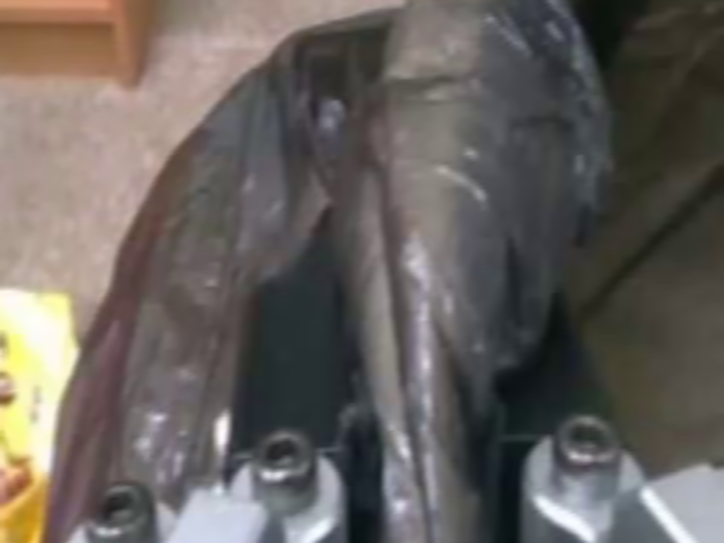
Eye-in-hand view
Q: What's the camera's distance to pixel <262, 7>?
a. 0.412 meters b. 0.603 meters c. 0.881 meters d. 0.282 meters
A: c. 0.881 meters
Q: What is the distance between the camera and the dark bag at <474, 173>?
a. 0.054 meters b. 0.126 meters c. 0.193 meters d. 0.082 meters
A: b. 0.126 meters
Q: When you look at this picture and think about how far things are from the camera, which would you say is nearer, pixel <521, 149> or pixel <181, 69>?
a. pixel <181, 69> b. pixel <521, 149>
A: b. pixel <521, 149>
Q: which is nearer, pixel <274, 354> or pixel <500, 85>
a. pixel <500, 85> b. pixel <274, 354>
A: b. pixel <274, 354>
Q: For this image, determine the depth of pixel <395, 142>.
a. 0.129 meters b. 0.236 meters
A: a. 0.129 meters
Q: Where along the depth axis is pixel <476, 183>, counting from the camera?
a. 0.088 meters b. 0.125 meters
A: b. 0.125 meters
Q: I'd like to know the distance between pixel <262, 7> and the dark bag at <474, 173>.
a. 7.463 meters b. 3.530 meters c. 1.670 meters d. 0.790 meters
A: d. 0.790 meters
